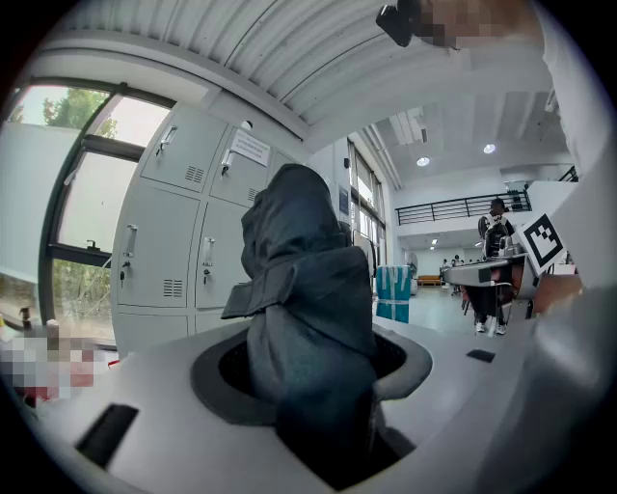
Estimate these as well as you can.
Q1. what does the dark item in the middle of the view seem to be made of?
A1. dark fabric

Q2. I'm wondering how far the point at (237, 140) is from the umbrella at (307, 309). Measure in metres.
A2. 0.85 metres

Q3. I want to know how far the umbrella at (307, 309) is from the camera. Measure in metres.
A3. 0.07 metres

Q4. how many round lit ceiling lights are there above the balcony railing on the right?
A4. There are two round lights above the railing.

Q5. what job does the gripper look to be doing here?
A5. handling a folded umbrella

